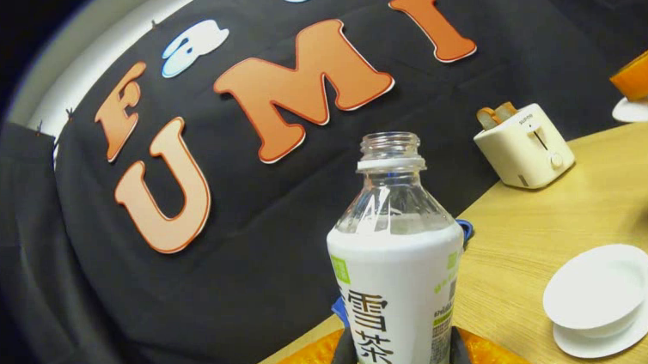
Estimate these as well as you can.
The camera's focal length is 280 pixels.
- Is the spot at pixel 478,195 less than 100 cm away from where the picture was taken?
- yes
- What's the z-distance of the spot at pixel 239,289 from the camera (cm)?
- Roughly 59.0 cm.
- Depth reading at the spot at pixel 316,348 (cm)?
- It's roughly 10.5 cm from the lens.
- How far into the scene is the spot at pixel 377,15, counting from the camera (cm)?
- I'd estimate 60.8 cm.
